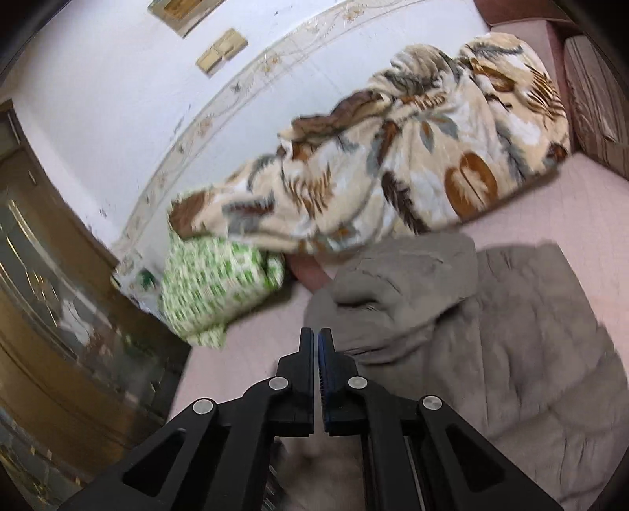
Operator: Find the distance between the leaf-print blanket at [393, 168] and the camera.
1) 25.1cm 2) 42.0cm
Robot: 2
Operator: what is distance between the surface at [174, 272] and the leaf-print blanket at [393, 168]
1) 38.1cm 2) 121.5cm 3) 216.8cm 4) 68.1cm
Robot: 4
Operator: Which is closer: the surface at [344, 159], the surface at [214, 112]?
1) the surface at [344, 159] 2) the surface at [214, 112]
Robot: 1
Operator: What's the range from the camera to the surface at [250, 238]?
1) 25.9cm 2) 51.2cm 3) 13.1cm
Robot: 2
